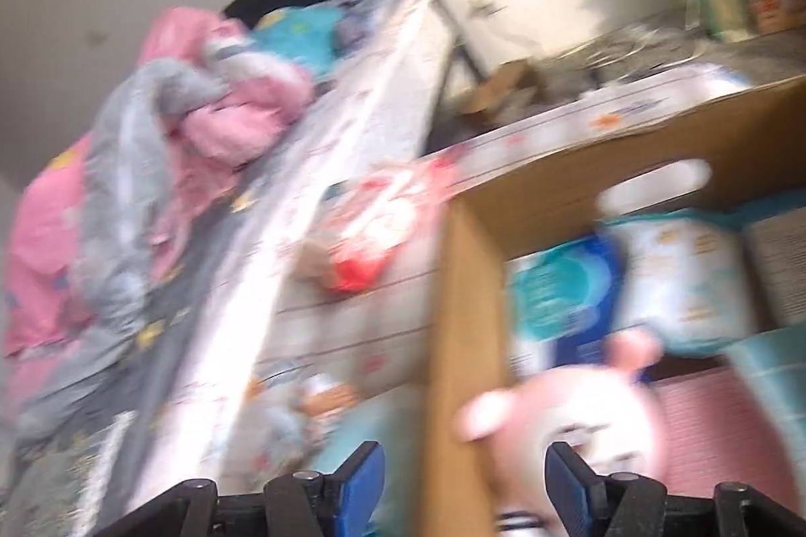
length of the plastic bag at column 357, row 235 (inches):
7.5
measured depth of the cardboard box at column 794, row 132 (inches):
10.8
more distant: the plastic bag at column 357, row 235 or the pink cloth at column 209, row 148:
pink cloth
